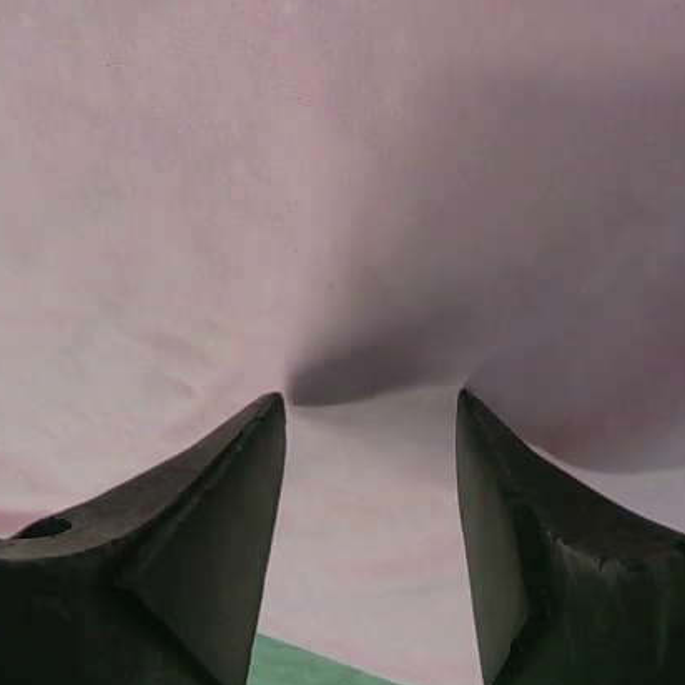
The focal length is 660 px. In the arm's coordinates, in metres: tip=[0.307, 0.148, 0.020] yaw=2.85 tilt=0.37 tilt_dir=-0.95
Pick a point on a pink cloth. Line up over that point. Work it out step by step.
Pink cloth: at (172, 175)
Where the gripper would land: (378, 388)
Error right in the picture ≈ -0.043 m
Error up in the picture ≈ 0.050 m
Picture right, in the arm's axes = (cos(yaw), sin(yaw)) = (cos(2.85), sin(2.85)) = (-0.958, 0.287)
Picture up, in the arm's axes = (-sin(yaw), cos(yaw)) = (-0.287, -0.958)
Move = error right × picture right + error up × picture up = -0.043 × (-0.958, 0.287) + 0.050 × (-0.287, -0.958) = (0.027, -0.060) m
New position = tip + move = (0.307, 0.148) + (0.027, -0.060) = (0.334, 0.088) m
Length of the move = √(0.027² + (-0.060)²) = 0.066 m
Lined up already (within 0.02 m)? 0.066 ≥ 0.02, so no
